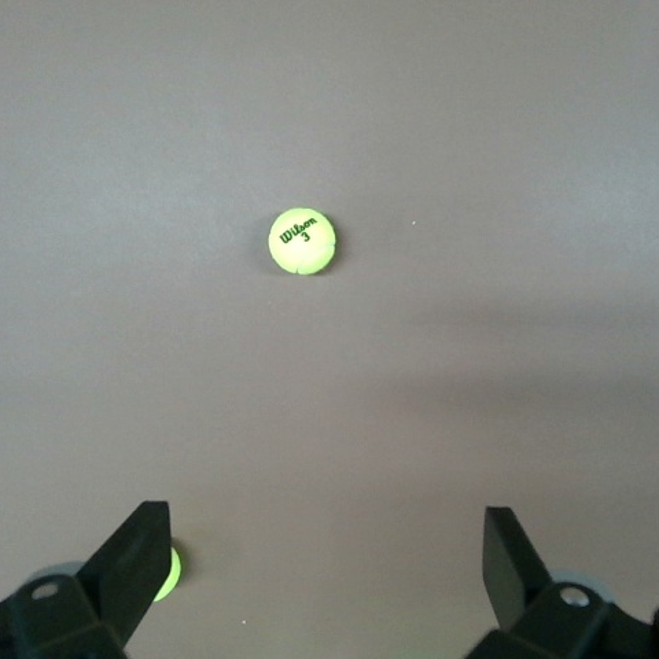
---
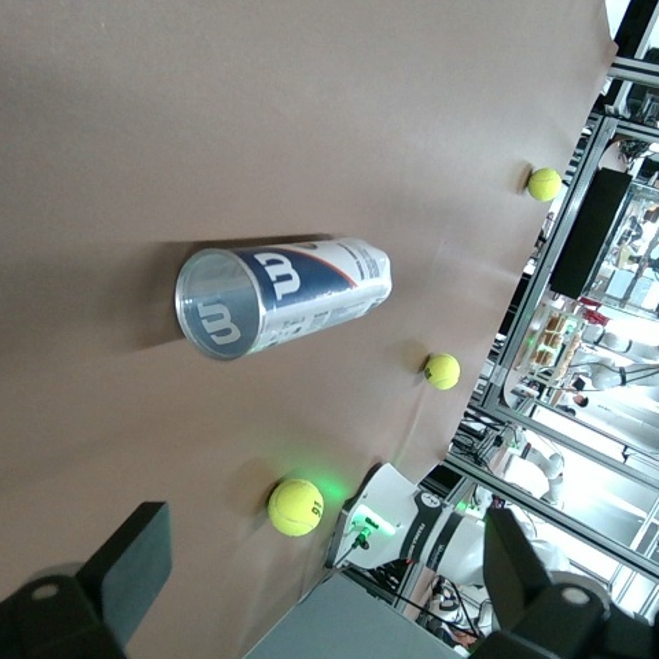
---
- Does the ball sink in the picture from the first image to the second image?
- yes
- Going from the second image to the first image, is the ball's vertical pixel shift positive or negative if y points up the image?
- positive
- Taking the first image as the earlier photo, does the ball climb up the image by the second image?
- no
